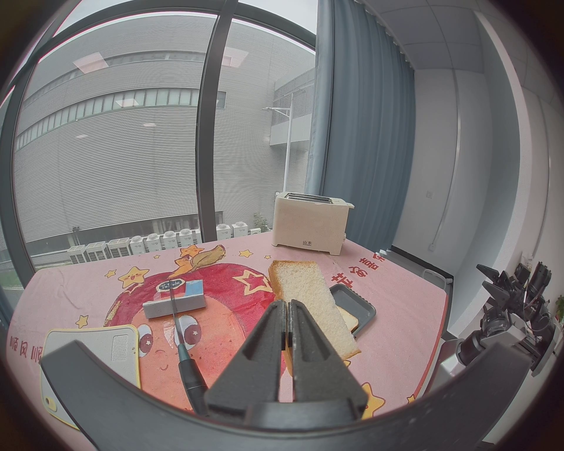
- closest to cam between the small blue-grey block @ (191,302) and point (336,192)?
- the small blue-grey block @ (191,302)
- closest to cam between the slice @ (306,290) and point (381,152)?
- the slice @ (306,290)
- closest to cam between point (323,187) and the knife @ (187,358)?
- the knife @ (187,358)
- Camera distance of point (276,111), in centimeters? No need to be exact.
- 73 cm
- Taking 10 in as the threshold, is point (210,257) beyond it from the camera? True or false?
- true
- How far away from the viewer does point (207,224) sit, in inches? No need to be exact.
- 28 in
